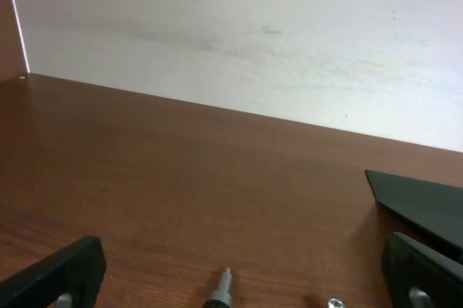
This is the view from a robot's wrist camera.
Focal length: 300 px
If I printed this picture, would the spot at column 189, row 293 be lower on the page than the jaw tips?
Yes.
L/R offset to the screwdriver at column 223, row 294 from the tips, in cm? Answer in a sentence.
Measured left/right from the fingertips, the screwdriver at column 223, row 294 sits 1.7 centimetres to the left.
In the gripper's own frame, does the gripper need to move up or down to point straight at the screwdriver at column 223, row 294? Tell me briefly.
The gripper should go down.
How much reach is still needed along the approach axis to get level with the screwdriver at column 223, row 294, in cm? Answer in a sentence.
Ignoring sideways offset, the screwdriver at column 223, row 294 is ahead of the fingertips along the gripper's axis by 9.3 centimetres.
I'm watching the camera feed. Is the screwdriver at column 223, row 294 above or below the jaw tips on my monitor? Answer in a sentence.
The screwdriver at column 223, row 294 appears below the jaw tips in the picture.
